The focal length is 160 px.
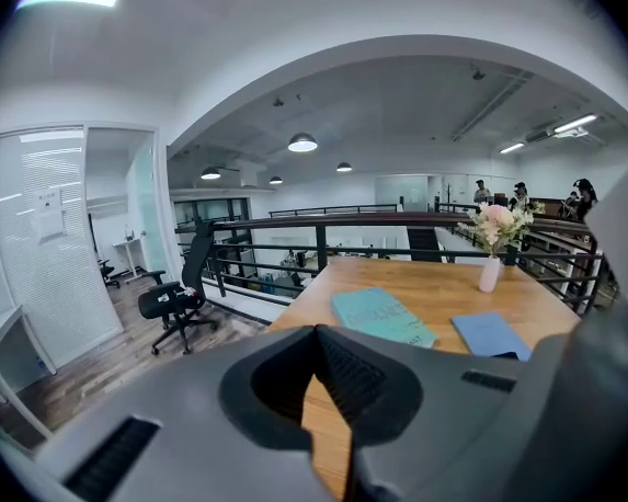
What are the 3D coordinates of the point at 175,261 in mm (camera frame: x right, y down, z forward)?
(-1837, 150, 1825)

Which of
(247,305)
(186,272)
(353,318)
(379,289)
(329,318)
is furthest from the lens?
(247,305)

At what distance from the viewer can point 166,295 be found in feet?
3.689

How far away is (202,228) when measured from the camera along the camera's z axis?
1420 mm

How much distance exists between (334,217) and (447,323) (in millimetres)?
834

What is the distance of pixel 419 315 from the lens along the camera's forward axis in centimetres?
39.4

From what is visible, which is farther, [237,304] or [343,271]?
[237,304]

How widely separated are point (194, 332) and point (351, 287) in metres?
1.686

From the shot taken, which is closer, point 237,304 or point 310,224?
point 310,224

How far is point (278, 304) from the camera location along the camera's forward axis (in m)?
1.716

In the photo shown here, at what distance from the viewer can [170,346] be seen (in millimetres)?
1114

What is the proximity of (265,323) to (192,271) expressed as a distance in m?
0.855

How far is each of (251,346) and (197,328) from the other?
1.933 metres

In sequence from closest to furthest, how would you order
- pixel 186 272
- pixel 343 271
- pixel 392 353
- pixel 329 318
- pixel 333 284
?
pixel 392 353, pixel 329 318, pixel 333 284, pixel 343 271, pixel 186 272

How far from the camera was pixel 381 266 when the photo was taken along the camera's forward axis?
2.418ft

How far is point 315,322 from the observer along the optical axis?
42.0 cm

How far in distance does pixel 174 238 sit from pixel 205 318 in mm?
1124

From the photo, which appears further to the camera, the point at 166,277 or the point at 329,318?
the point at 166,277

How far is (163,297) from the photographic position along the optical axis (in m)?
1.100

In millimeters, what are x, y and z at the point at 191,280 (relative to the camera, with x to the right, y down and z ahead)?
(-1126, 274, 1306)

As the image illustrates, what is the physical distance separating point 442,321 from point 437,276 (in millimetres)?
297

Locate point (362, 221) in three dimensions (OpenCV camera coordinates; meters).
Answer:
(0.293, -0.176, 0.972)

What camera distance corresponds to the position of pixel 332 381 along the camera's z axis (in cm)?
9.0
